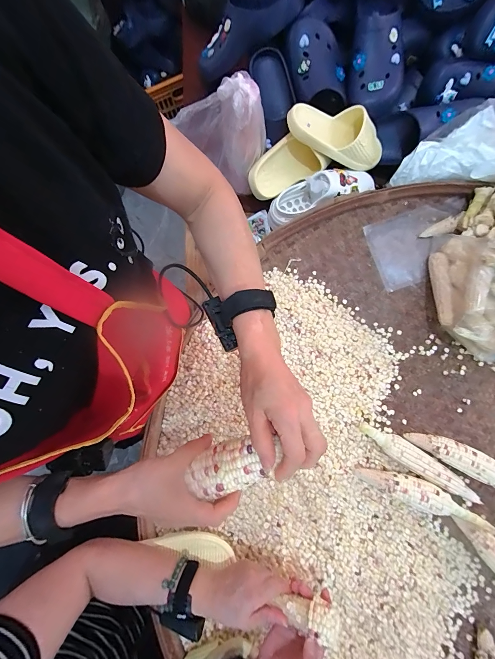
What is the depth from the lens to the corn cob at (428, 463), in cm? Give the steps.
Edge pixels: (361, 425), (482, 503)
True size across the view ~ 27.8 cm
Apparent size = sqrt((482 - 361)**2 + (503 - 425)**2) = 144 px
Focal length ~ 290 px
Distance = focal length * true size / apparent size = 290 * 27.8 / 144 = 56.0 cm
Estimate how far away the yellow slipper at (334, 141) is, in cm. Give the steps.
Edge pixels: (289, 131), (376, 131)
True size across the view ~ 18.6 cm
Apparent size = 376 - 289 = 87 px
Distance = focal length * true size / apparent size = 290 * 18.6 / 87 = 62.0 cm
